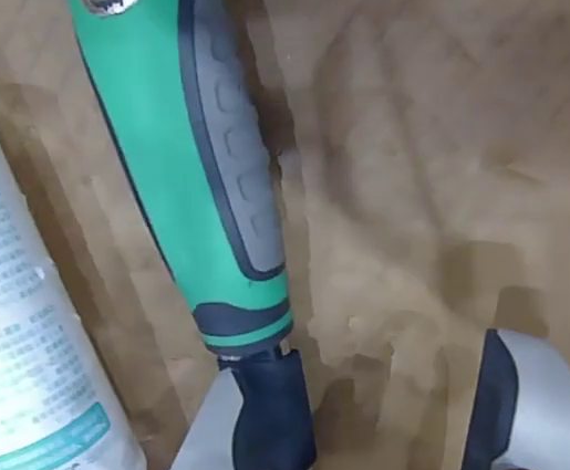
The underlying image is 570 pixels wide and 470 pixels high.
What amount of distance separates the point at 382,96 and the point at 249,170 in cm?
3.6

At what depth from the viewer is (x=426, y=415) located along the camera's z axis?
0.470ft

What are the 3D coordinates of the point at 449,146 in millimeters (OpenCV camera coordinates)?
(36, -19, 120)

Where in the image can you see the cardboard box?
(540, 132)

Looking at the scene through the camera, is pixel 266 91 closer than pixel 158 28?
No

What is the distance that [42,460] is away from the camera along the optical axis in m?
0.116

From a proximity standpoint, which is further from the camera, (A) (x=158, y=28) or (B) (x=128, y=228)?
(B) (x=128, y=228)

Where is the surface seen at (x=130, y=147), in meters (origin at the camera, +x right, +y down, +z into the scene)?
(-0.026, -0.014, 0.101)

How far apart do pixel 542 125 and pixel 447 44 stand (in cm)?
2.7

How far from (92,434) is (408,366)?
0.078 meters

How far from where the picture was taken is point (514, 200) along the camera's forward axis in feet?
0.399

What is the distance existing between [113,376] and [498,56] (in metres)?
0.123

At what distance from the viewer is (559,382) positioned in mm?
91

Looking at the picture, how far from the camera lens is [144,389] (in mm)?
150

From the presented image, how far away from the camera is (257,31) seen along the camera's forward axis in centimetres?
11.8

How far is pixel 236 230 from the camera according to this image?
0.104 metres

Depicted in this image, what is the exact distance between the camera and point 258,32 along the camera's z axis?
0.118 metres
